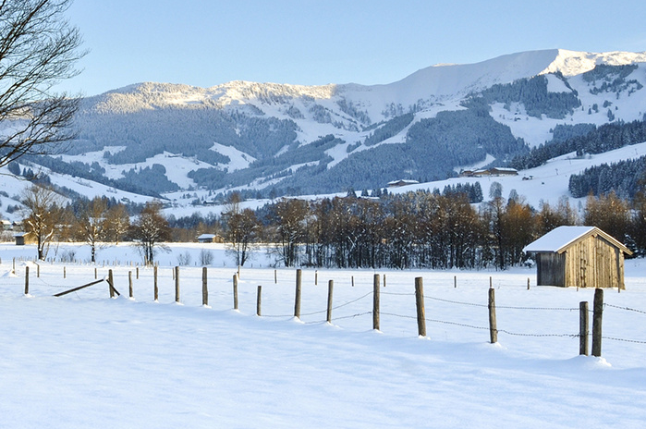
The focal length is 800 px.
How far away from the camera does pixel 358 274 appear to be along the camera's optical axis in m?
78.2

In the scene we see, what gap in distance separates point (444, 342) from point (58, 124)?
11021mm

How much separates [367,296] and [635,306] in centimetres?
1414

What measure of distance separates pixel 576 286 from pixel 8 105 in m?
48.7

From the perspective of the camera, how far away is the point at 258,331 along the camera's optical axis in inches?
670

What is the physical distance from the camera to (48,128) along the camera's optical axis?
66.9 ft

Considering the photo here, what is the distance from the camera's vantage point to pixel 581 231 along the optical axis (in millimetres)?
62623

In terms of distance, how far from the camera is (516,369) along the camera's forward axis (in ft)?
44.6

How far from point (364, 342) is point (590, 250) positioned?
163 feet

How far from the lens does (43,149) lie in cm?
2291

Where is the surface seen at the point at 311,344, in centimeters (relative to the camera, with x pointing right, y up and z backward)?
(-28, -228, -1508)

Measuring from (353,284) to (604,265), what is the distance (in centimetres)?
1988

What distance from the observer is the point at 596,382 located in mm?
12634

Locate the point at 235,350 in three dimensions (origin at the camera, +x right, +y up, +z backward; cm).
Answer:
(-143, -214, -1309)

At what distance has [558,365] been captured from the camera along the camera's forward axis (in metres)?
14.1

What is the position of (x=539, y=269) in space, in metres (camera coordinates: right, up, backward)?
(14.66, -3.54, -62.08)

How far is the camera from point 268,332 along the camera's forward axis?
1690 centimetres

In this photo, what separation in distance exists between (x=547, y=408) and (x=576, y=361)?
4.60m
